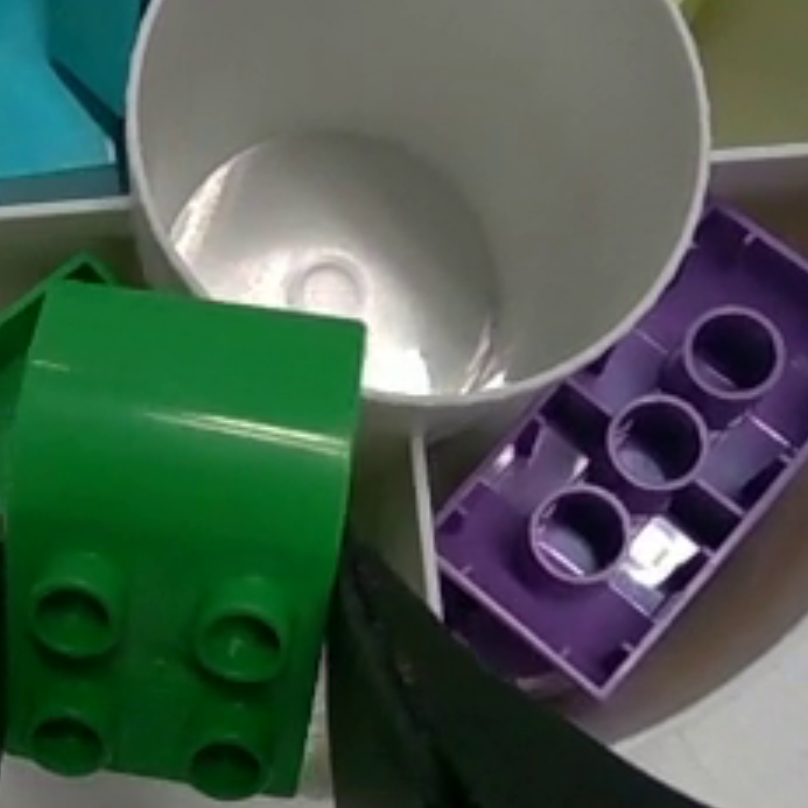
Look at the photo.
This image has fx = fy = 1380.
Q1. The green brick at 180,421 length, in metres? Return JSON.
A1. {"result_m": 0.051}

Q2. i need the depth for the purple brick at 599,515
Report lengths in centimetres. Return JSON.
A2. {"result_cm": 18.1}

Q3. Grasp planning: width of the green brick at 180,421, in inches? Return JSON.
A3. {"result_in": 1.2}

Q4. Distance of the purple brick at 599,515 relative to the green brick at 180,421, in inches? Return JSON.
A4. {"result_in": 3.0}

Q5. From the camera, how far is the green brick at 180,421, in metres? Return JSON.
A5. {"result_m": 0.128}

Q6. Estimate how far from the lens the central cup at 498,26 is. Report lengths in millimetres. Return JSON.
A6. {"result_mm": 167}

